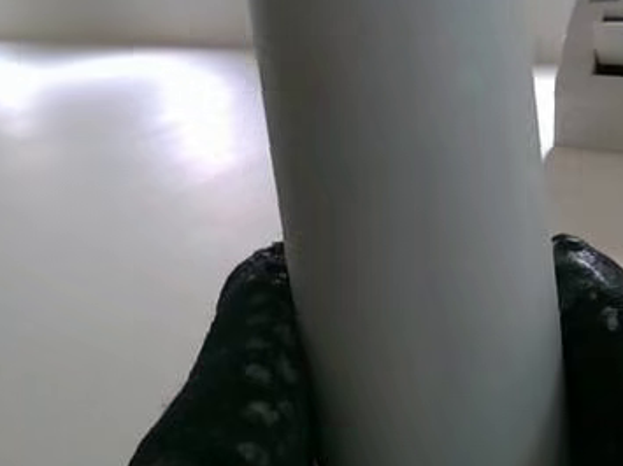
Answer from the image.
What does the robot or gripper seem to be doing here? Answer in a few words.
Gripping a grey cylindrical object
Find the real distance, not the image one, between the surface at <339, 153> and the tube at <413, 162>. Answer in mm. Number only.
7
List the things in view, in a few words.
Grey cylinder, two black gripper fingers, pale surface, pale slotted object
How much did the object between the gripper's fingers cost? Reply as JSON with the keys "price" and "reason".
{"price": null, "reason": "The photo can't show what it cost."}
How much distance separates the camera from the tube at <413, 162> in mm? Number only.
64
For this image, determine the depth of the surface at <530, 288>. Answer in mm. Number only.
68
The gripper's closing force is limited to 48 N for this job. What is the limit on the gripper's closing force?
The closing force is limited to 48 N.
